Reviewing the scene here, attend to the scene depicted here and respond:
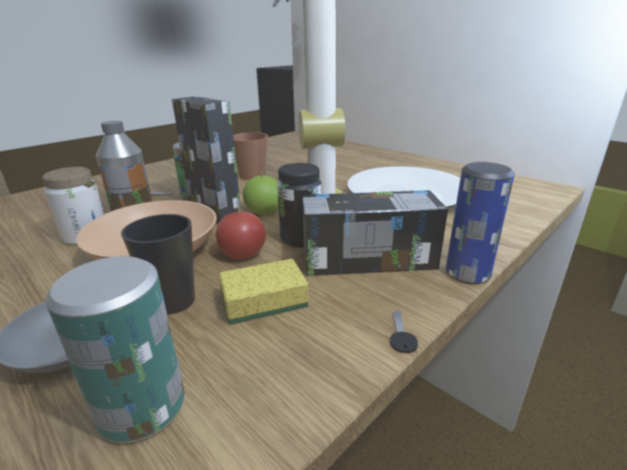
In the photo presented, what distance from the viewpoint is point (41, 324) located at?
15.06 inches

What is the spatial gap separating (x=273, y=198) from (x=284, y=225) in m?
0.10

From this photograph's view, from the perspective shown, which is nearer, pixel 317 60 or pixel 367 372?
pixel 367 372

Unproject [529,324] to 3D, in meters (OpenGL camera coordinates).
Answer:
(0.502, -0.209, -0.899)

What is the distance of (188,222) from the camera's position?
40.0 centimetres

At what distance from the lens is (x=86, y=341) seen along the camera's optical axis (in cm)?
23.3

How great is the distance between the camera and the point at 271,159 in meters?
0.94

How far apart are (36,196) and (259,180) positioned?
46.0 cm

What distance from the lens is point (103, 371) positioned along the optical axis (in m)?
0.24

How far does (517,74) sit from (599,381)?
3.269ft

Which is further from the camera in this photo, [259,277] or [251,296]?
[259,277]

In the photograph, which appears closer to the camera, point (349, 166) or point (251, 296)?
point (251, 296)

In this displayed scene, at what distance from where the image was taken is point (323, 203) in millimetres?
464

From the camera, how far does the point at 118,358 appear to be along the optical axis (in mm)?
244

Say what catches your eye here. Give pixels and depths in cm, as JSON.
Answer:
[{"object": "box", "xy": [208, 153], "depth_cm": 56.0}, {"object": "key", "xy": [402, 338], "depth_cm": 36.9}, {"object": "can", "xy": [119, 345], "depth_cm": 24.1}, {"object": "cup", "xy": [165, 255], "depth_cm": 37.3}]

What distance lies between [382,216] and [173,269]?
0.23 m

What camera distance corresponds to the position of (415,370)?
14.28 inches

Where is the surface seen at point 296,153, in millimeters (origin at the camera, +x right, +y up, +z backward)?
(-43, 206, -980)
